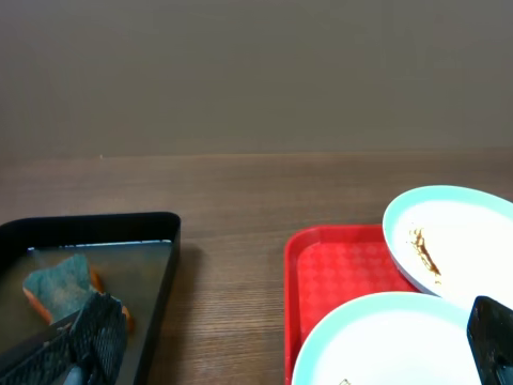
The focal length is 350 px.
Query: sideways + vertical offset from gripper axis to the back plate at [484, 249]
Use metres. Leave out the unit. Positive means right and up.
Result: [0.204, -0.147]
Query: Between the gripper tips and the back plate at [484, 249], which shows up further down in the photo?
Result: the gripper tips
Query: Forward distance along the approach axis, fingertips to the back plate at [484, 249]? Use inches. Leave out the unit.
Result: 9.4
